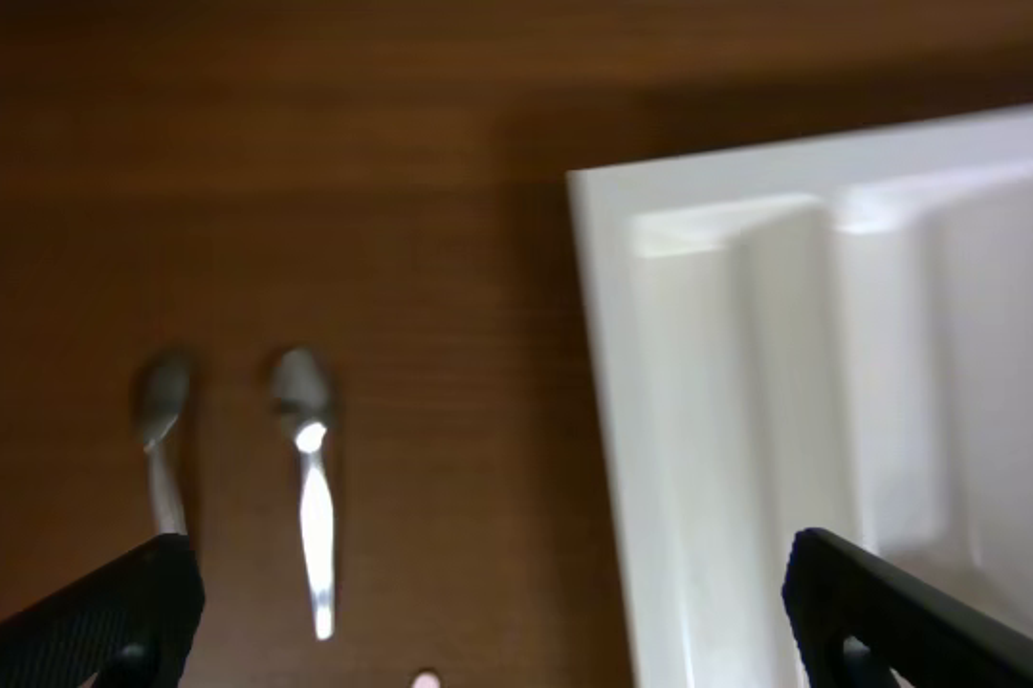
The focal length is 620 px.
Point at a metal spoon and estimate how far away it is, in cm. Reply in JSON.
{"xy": [301, 388], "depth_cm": 29.2}
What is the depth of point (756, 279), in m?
0.27
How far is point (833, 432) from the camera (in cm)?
27.3
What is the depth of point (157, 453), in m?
0.30
